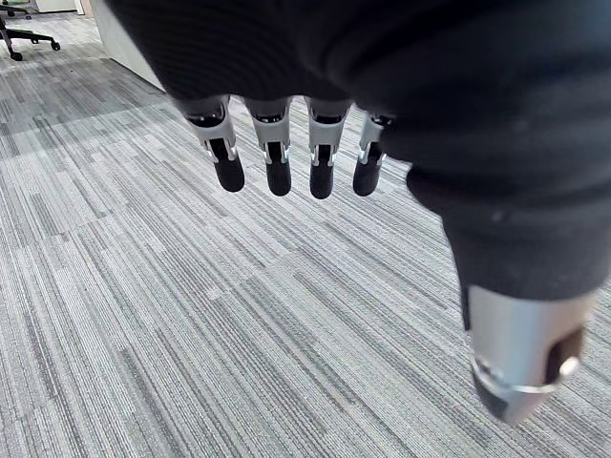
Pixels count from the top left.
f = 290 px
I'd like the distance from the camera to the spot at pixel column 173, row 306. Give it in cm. 67.3 centimeters
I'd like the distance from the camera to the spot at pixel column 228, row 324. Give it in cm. 65.0 centimeters
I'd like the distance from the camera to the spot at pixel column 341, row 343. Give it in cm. 64.2 centimeters
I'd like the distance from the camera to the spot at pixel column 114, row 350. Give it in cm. 59.0 centimeters
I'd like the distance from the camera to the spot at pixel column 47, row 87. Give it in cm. 153.6 centimeters
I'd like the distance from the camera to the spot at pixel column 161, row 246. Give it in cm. 80.1 centimeters
